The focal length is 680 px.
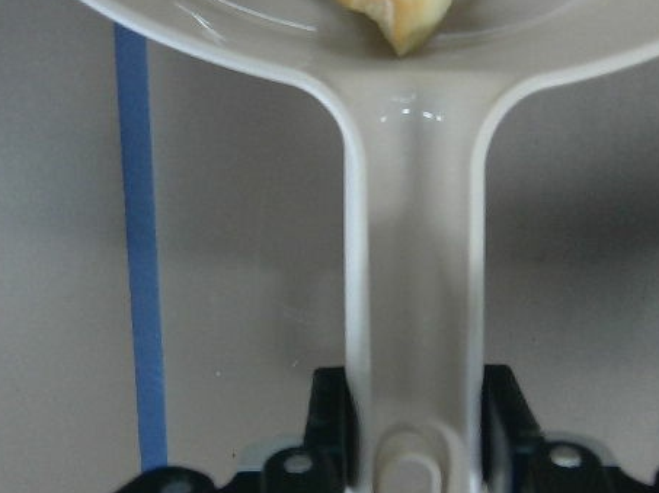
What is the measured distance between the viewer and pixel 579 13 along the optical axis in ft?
0.627

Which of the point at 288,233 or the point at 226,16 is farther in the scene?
the point at 288,233

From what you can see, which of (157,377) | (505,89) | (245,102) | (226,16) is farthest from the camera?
(157,377)

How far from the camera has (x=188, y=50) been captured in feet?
0.509

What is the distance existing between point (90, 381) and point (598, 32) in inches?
7.86

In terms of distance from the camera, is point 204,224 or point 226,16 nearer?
point 226,16

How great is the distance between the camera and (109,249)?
0.771 feet

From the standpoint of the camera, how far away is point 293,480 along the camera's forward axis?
106 millimetres

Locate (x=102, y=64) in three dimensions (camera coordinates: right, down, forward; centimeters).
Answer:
(-7.2, -5.8, 22.1)

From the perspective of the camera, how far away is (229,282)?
238mm

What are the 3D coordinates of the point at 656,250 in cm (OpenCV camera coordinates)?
(11.5, 0.2, 23.4)

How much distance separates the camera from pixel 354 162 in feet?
0.489

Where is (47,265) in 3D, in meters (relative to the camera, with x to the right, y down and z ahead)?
(-0.096, 0.006, 0.237)

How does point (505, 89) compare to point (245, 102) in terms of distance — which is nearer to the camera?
point (505, 89)

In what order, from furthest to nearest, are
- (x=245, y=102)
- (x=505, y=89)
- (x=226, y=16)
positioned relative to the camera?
(x=245, y=102)
(x=226, y=16)
(x=505, y=89)

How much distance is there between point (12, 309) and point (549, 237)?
18.7cm

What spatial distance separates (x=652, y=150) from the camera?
0.226 metres

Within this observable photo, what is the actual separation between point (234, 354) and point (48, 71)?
4.40 inches

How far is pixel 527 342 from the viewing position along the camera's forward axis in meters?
0.242

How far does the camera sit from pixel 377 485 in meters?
0.151

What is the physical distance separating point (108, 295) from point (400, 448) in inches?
5.10

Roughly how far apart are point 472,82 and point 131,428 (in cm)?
17.8

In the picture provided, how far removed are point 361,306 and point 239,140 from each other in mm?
98
